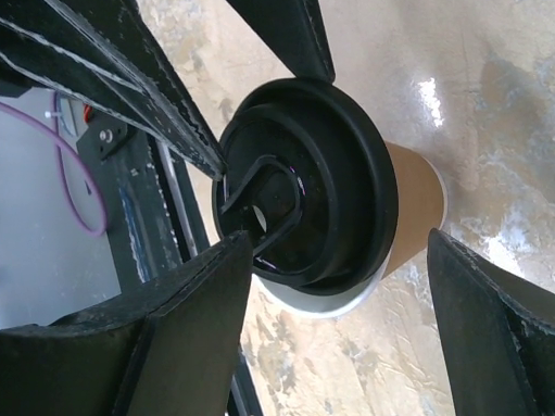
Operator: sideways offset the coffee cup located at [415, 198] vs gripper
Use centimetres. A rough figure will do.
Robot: right by 3 centimetres
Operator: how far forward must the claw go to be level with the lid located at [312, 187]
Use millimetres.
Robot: 13 millimetres
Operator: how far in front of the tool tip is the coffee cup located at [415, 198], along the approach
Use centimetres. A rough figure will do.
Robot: 4 centimetres
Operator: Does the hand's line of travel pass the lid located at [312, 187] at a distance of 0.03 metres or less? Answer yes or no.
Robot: yes
